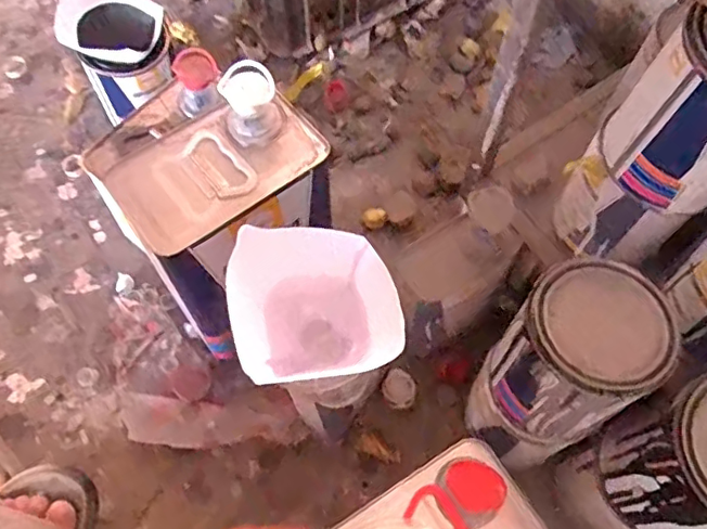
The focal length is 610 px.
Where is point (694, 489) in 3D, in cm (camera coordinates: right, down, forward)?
(22.2, 14.7, 39.7)

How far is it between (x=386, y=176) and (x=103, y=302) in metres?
0.39

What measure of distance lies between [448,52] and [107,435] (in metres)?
0.69

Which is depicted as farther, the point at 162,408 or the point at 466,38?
the point at 466,38

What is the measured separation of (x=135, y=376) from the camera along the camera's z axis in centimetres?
69.5

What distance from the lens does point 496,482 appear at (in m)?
0.46

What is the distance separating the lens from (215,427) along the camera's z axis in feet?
2.14

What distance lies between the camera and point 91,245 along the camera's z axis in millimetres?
756

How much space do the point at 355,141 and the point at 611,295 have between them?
0.48 meters

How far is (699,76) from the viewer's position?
38.4 centimetres

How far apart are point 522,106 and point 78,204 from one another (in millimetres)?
635

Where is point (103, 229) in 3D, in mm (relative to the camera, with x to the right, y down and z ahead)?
(-314, -44, 765)

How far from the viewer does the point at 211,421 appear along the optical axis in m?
0.66

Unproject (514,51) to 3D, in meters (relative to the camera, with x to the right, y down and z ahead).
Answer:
(0.126, -0.167, 0.477)

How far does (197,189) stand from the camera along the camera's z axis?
0.49 meters

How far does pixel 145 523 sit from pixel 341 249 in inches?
16.05

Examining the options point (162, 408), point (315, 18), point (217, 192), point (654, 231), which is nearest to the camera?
point (217, 192)

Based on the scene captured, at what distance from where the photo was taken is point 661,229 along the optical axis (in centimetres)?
54.3

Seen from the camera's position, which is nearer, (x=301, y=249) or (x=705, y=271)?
(x=301, y=249)

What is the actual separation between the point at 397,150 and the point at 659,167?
16.82 inches

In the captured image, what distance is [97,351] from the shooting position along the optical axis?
70.7cm

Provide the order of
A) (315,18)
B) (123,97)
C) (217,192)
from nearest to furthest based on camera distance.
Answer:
(217,192) → (123,97) → (315,18)

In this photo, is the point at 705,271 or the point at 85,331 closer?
the point at 705,271
